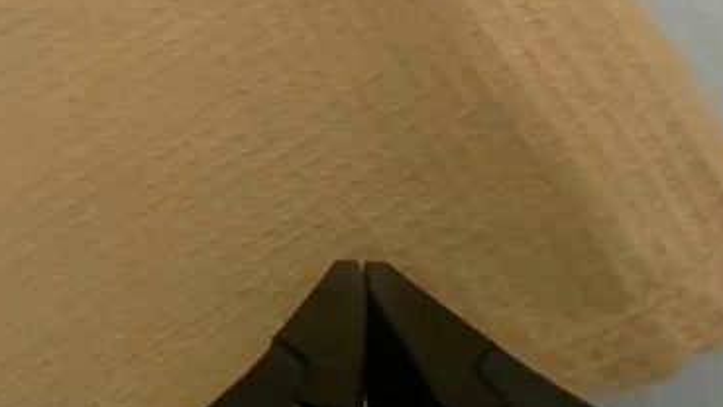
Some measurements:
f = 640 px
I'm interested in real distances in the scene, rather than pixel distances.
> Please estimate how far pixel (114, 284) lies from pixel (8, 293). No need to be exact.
About 2 centimeters
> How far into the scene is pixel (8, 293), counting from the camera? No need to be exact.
About 11 centimeters
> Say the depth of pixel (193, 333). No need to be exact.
About 11 centimeters
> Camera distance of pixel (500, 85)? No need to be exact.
About 12 centimeters
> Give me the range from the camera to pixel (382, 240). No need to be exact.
About 11 centimeters
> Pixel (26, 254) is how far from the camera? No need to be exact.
About 11 centimeters
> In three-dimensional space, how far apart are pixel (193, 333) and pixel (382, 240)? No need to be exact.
About 4 centimeters
